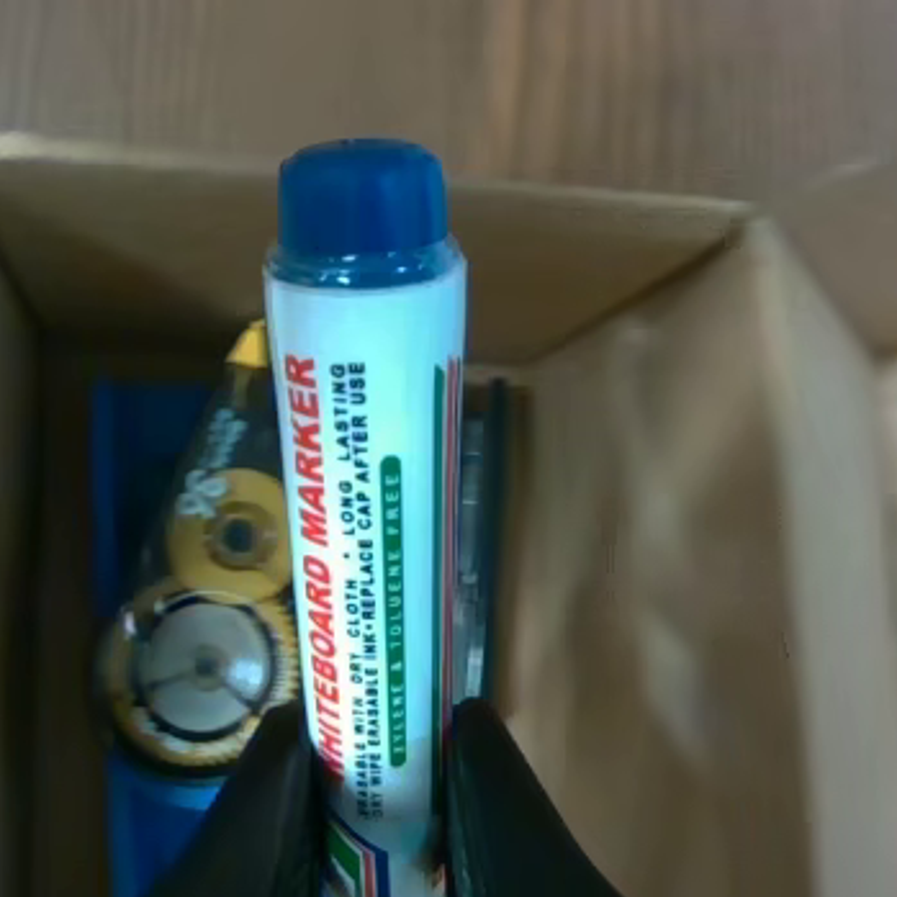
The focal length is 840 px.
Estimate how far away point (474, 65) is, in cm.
25.5
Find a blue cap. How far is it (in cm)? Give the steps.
Location: (363, 188)
Edges: (278, 203), (442, 190)
Apparent size = sqrt((442 - 278)^2 + (203 - 190)^2) = 165 px
Actual size ≈ 1.2 cm
Distance from the camera = focal length * actual size / apparent size = 840 * 1.2 / 165 = 6.1 cm
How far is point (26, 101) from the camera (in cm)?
21.9
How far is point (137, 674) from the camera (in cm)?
16.8
